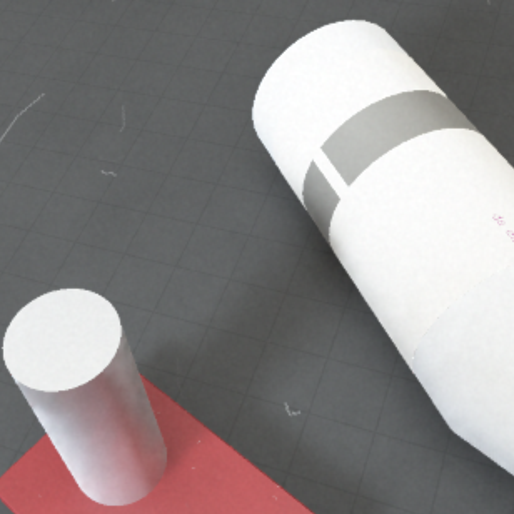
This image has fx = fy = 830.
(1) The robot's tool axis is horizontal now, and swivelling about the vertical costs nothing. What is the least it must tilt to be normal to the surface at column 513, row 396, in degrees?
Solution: 39
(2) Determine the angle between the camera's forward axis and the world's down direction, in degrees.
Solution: 38
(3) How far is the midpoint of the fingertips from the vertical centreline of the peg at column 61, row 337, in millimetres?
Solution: 56
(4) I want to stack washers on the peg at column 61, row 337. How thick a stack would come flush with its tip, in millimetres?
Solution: 58
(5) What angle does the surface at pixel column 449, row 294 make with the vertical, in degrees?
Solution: 49
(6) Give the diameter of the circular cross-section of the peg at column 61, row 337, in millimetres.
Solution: 24
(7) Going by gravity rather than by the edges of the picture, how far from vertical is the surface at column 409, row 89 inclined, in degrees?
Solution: 72
